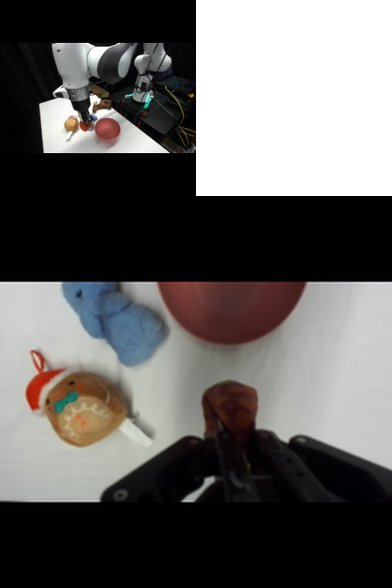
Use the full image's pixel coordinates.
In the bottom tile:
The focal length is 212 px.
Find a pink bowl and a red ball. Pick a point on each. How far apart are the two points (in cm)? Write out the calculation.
Pink bowl: pixel (230, 308), depth ≈ 30.6 cm
Red ball: pixel (230, 401), depth ≈ 14.3 cm
Gap in the image plane ≈ 13.2 cm
Depth gap = 30.6 − 14.3 = 16.3 cm
Total distance = √(gap in the image plane² + depth gap²) = √(13.2² + 16.3²) = 21.0 cm
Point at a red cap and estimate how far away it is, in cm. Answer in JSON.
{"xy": [42, 387], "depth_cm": 28.3}
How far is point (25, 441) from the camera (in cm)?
36.9
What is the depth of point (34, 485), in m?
0.395
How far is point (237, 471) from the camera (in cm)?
8.4
